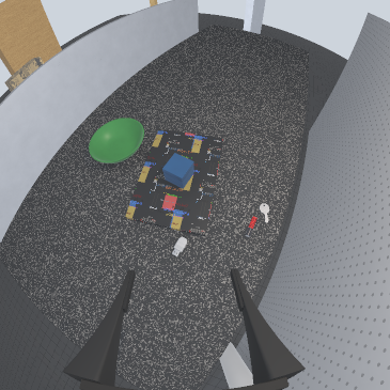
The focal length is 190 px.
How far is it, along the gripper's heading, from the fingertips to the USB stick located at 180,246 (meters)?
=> Approx. 0.20 m
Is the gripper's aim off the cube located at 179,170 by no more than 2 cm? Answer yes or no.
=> Yes
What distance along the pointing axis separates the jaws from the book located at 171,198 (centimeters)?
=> Approx. 27 cm
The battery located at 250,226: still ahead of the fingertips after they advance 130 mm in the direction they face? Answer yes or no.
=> Yes
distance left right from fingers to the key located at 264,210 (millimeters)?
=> Right: 178 mm
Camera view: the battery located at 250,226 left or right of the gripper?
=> Right
